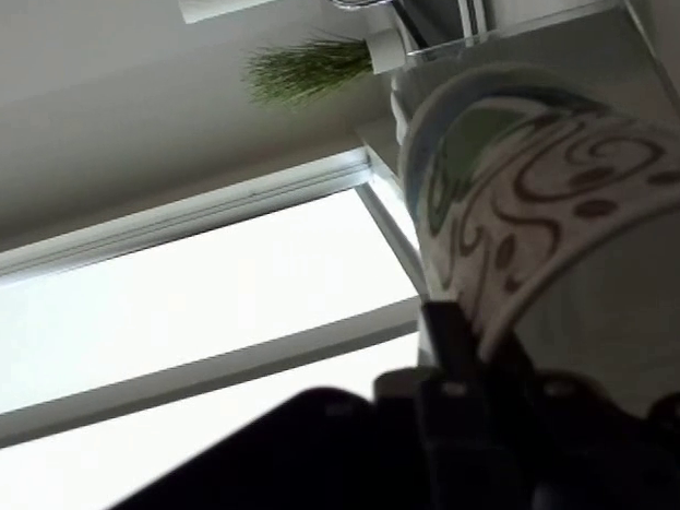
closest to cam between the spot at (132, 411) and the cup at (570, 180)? the cup at (570, 180)
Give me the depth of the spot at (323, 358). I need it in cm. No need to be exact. 111 cm
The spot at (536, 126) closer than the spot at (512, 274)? no
